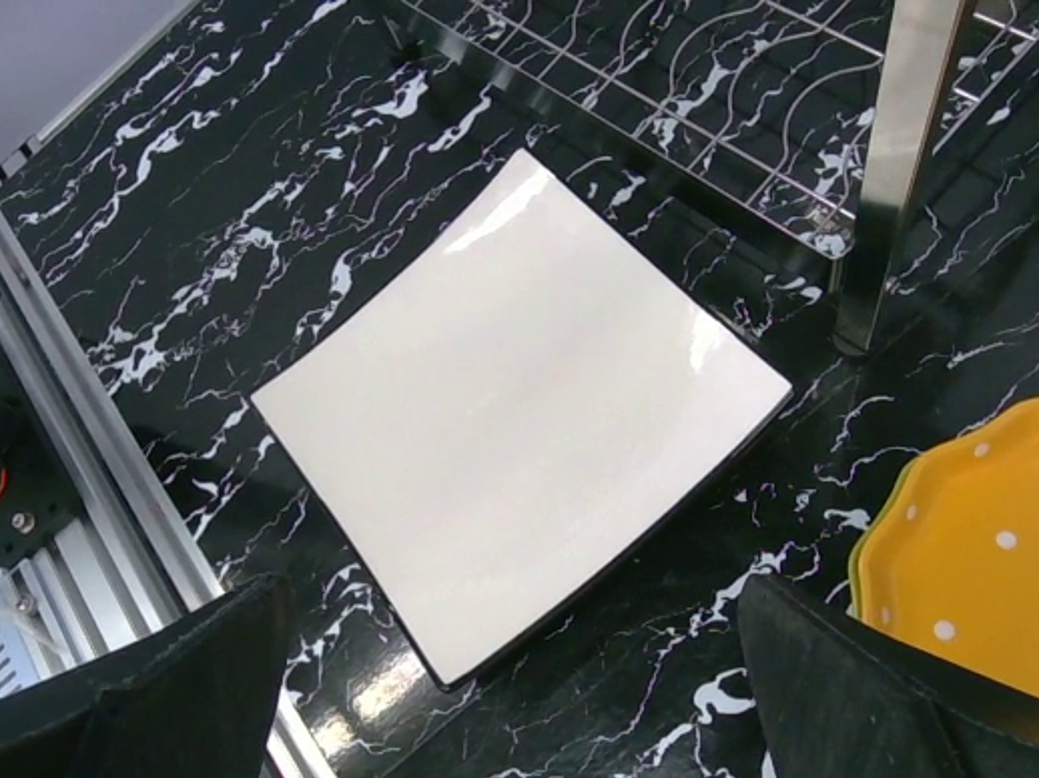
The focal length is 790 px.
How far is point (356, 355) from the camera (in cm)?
43.8
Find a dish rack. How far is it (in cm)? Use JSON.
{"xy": [753, 109], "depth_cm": 45.8}
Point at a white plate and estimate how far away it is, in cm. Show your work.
Position in the image: (508, 416)
Edge pixels: (357, 548), (659, 272)
Size in pixels = sqrt((659 - 357)^2 + (548 - 272)^2) = 409 px
Real size ≈ 20.9 cm
Distance = focal length * real size / size in pixels = 790 * 20.9 / 409 = 40.4 cm
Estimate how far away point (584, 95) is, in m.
0.496
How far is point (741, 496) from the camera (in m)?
0.397
